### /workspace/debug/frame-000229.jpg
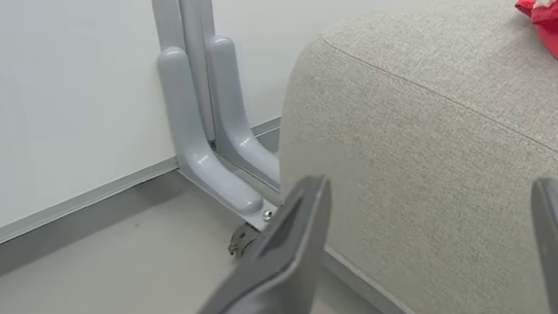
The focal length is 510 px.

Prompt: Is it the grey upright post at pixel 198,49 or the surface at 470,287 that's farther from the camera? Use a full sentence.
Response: Of the grey upright post at pixel 198,49 and the surface at 470,287, the one sitting further away is the grey upright post at pixel 198,49.

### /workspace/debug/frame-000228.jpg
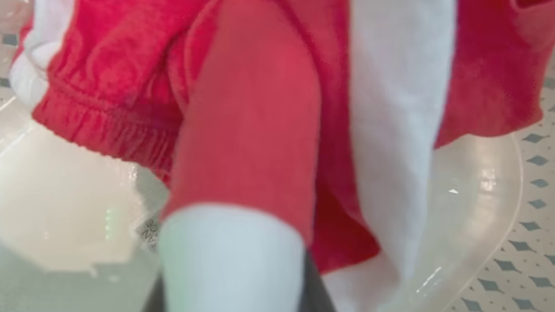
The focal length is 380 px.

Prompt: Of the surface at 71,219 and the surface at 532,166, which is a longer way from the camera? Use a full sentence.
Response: As for the surface at 71,219 and the surface at 532,166, the farther away is the surface at 532,166.

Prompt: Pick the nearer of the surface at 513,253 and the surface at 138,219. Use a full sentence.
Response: Of the surface at 513,253 and the surface at 138,219, the one in front from the camera's view is the surface at 138,219.

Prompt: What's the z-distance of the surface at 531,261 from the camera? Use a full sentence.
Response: From the lens, the surface at 531,261 is about 0.189 m away.

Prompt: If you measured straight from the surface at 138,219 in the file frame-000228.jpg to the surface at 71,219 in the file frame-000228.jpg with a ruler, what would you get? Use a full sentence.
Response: Between the surface at 138,219 in the file frame-000228.jpg and the surface at 71,219 in the file frame-000228.jpg, the distance is 0.029 m.

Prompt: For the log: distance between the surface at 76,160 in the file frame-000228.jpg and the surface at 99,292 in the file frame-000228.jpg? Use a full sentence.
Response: The direct distance between the surface at 76,160 in the file frame-000228.jpg and the surface at 99,292 in the file frame-000228.jpg works out to 0.060 m.

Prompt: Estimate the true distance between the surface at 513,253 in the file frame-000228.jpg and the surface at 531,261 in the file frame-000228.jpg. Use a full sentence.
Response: In the real scene, the surface at 513,253 in the file frame-000228.jpg and the surface at 531,261 in the file frame-000228.jpg are separated by 0.009 m, point to point.

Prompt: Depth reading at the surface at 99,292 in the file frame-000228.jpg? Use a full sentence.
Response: The depth at the surface at 99,292 in the file frame-000228.jpg is 0.161 m.

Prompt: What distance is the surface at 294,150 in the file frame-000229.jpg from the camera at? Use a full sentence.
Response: The depth of the surface at 294,150 in the file frame-000229.jpg is 0.540 m.

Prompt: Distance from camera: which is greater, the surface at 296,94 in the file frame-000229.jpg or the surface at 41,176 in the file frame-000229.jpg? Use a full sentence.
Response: Looking at the surface at 296,94 in the file frame-000229.jpg and the surface at 41,176 in the file frame-000229.jpg, the one further back is the surface at 41,176 in the file frame-000229.jpg.

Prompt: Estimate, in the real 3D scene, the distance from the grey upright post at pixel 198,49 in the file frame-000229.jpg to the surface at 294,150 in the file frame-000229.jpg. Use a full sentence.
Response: From the grey upright post at pixel 198,49 in the file frame-000229.jpg to the surface at 294,150 in the file frame-000229.jpg it is 0.260 m.

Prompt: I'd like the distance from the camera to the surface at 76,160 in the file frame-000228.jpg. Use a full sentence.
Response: The surface at 76,160 in the file frame-000228.jpg lies at roughly 0.153 m from the camera.

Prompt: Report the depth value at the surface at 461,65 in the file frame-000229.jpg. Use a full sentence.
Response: The surface at 461,65 in the file frame-000229.jpg appears at a camera distance of 0.403 m.

